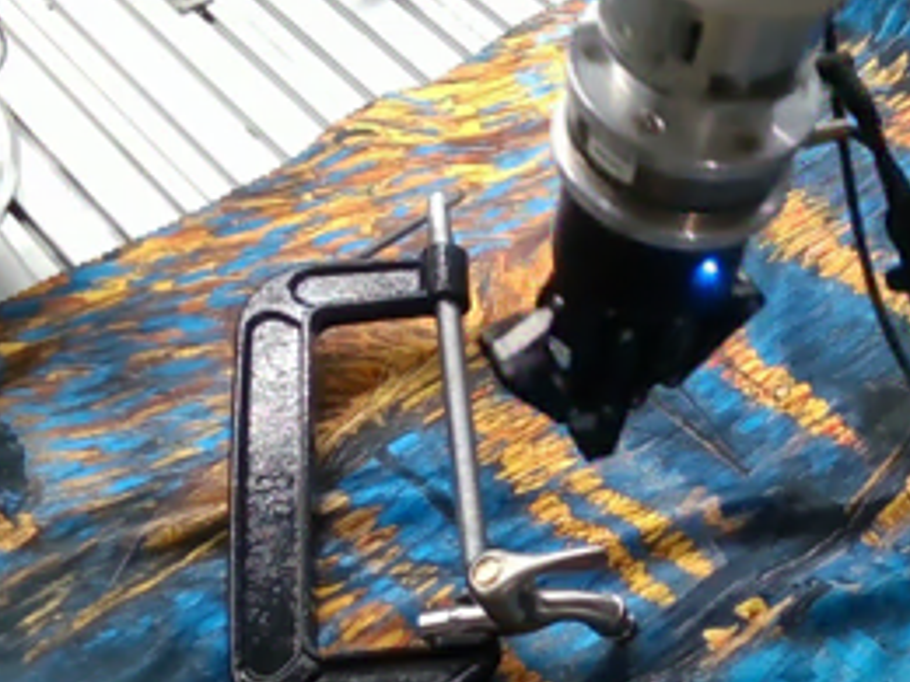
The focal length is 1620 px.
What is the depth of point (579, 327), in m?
0.630
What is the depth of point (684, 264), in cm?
58.5
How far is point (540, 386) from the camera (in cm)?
64.8
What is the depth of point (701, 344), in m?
0.684
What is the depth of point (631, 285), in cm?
59.5
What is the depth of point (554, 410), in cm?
66.9
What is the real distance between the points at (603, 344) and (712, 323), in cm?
6.0
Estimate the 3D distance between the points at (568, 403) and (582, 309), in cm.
5.8
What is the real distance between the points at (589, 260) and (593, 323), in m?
0.041
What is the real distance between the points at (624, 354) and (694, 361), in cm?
5.0
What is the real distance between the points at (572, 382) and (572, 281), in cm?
7.4
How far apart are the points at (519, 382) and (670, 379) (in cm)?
8.1
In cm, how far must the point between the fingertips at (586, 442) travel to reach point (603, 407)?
4.7
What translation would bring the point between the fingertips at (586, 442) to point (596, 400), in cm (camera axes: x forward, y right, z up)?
-5.0, 0.6, 1.5
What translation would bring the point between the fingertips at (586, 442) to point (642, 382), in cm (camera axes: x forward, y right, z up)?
-4.4, 2.5, 2.3
